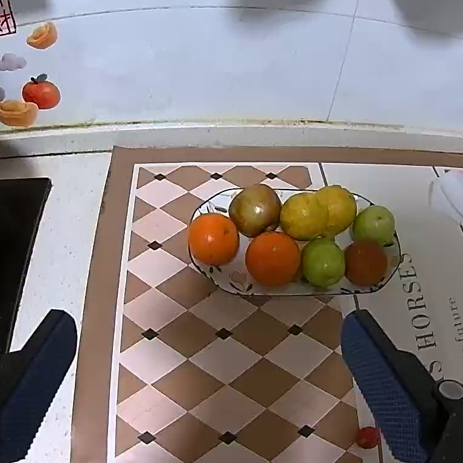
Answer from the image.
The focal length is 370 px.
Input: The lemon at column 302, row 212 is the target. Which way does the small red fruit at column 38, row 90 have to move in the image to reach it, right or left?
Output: Right.
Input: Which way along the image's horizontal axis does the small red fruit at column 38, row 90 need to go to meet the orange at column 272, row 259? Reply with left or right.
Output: Right.
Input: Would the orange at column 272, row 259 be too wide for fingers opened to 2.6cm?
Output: Yep.
